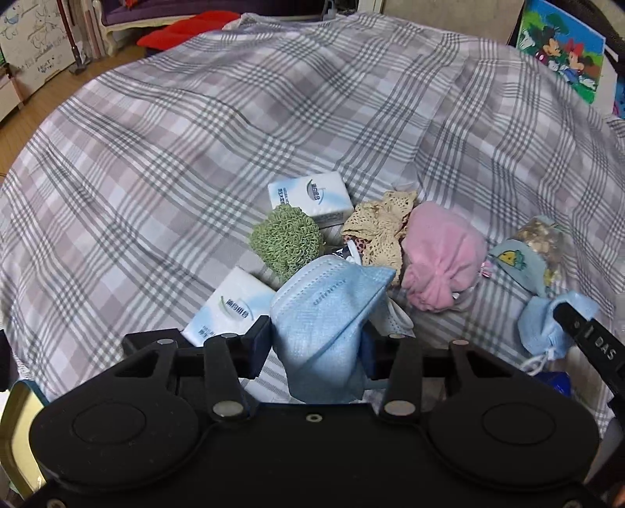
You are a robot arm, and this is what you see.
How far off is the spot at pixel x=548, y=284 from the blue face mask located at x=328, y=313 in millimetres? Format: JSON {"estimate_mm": 251}
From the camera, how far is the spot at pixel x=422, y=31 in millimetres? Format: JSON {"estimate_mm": 490}
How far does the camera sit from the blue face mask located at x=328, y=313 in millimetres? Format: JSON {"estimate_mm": 125}
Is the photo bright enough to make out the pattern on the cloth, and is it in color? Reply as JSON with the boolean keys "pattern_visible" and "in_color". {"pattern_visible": true, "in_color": true}
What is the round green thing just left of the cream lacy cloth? It looks like a head of broccoli, possibly a toy one.
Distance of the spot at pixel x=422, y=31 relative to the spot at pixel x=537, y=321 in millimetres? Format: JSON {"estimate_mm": 649}
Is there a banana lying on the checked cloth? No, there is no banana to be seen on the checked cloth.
